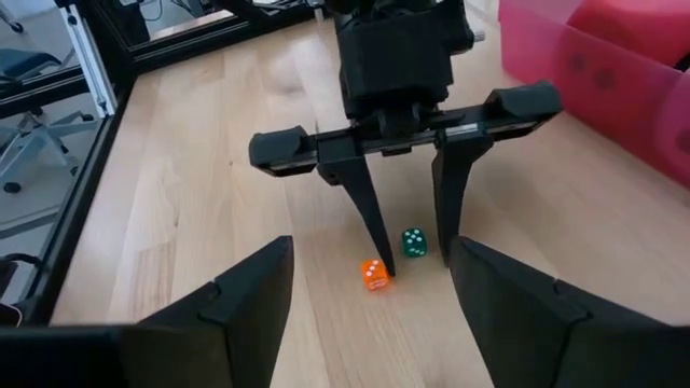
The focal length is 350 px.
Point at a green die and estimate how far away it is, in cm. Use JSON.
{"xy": [415, 249], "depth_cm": 22.0}
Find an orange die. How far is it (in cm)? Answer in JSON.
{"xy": [374, 275], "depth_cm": 21.6}
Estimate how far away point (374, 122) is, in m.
0.20
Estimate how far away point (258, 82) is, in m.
0.44
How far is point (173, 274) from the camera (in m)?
0.26
